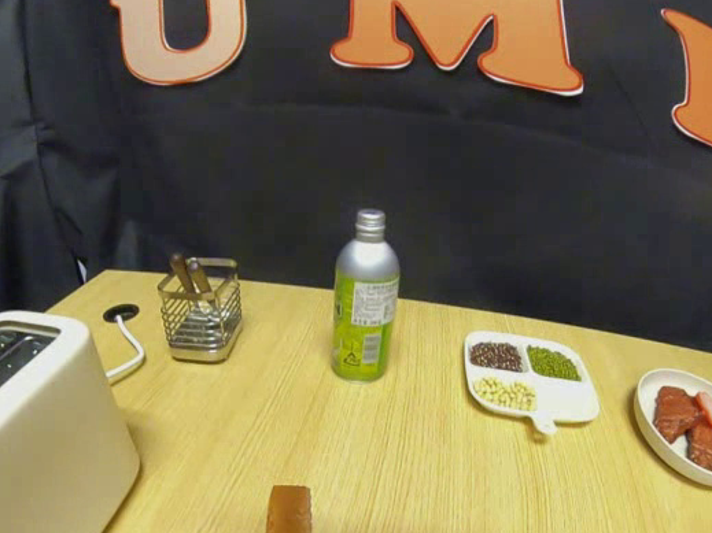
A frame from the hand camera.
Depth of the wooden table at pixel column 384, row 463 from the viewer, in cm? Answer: 35.0 centimetres.
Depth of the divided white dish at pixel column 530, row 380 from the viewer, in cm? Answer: 46.7 centimetres.
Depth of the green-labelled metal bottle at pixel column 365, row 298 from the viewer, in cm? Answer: 42.8 centimetres.
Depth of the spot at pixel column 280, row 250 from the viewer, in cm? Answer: 82.3 centimetres.
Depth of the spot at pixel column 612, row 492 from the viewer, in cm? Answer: 31.7 centimetres.
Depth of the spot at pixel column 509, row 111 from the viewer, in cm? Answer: 60.2 centimetres.
